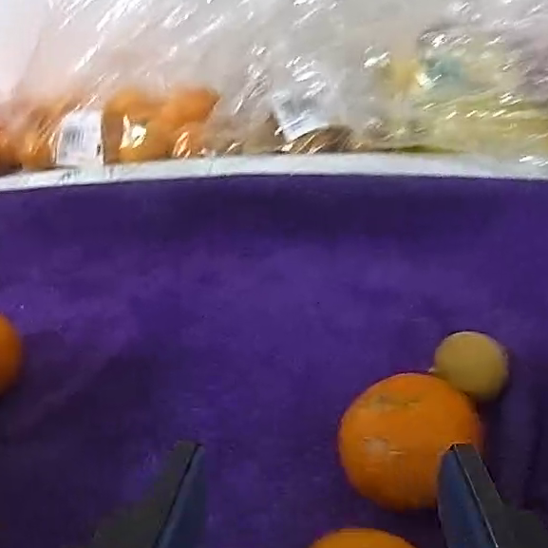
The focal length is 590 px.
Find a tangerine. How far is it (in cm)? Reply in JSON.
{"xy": [400, 426], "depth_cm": 16.2}
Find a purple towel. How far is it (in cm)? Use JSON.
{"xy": [226, 315], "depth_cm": 24.9}
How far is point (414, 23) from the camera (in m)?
0.303
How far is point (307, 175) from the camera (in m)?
0.267
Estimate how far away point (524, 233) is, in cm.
23.8
